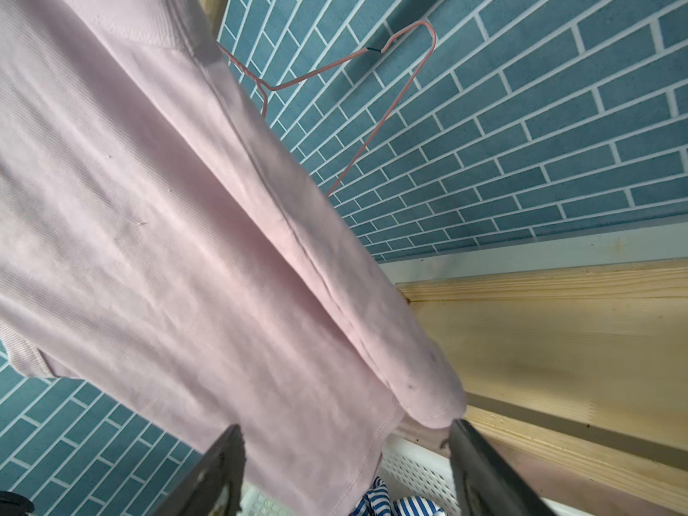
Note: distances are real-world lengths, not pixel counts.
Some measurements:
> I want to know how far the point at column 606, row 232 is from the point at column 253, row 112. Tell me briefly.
I get 0.626 meters.
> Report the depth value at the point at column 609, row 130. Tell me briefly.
I'd estimate 0.429 meters.
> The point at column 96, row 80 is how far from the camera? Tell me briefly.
The point at column 96, row 80 sits about 0.159 meters away.
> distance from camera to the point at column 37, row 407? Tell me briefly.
Looks like 0.585 meters.
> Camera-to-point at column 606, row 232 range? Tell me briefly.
Its depth is about 0.514 meters.
